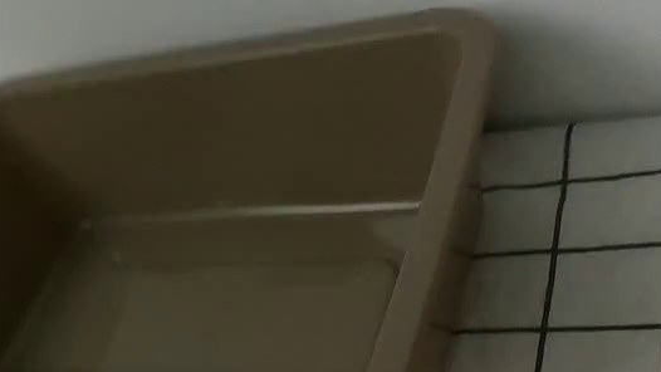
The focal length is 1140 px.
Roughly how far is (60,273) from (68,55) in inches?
4.15

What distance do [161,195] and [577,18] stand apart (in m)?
0.208

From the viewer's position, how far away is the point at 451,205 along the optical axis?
365 mm

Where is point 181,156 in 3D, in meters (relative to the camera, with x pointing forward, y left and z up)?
(0.521, 0.068, 0.014)

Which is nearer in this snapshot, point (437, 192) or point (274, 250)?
point (437, 192)

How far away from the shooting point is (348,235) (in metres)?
0.492

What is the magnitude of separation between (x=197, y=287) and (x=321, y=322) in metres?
0.068

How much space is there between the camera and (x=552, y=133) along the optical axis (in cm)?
49.1

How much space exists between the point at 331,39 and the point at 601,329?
0.497ft

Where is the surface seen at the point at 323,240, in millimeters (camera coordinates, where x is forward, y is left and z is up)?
(495, 3, -24)

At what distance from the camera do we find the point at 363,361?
1.455 feet

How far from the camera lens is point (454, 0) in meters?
0.471

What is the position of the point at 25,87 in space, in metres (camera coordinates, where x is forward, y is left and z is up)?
(0.530, 0.143, 0.046)

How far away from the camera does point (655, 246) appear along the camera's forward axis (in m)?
0.436

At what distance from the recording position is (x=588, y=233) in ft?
1.477

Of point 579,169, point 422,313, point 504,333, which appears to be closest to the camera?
point 422,313

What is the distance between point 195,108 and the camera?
1.629 feet

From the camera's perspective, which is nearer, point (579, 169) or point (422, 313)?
point (422, 313)

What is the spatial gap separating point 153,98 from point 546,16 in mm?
170

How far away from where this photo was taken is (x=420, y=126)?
1.534 ft

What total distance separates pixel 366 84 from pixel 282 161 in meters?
0.064

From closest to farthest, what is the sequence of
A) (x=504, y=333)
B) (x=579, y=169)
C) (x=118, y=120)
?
(x=504, y=333) → (x=579, y=169) → (x=118, y=120)

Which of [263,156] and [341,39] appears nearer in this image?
[341,39]
